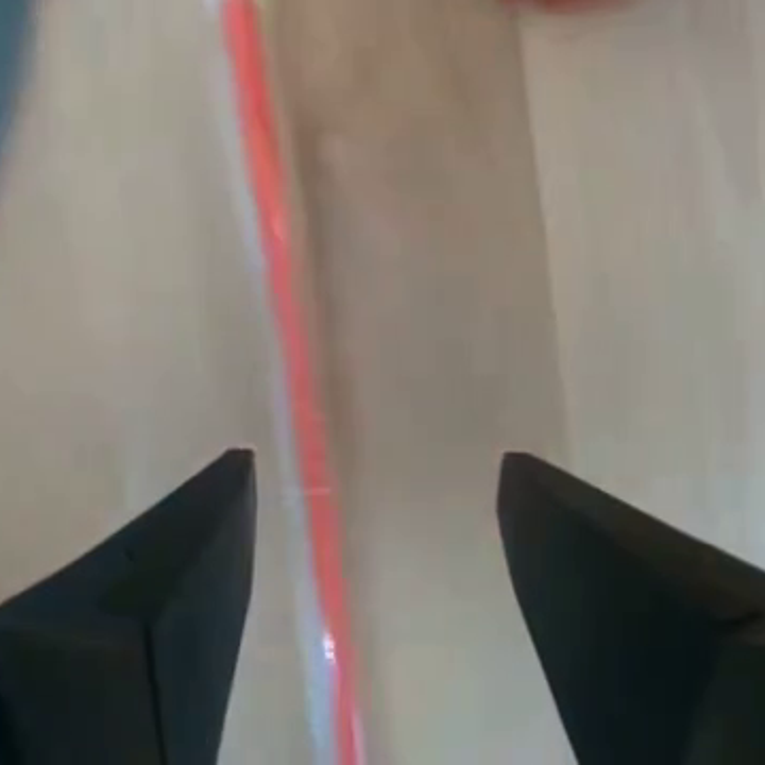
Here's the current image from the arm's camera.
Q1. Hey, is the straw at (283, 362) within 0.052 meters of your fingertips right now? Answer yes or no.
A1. No

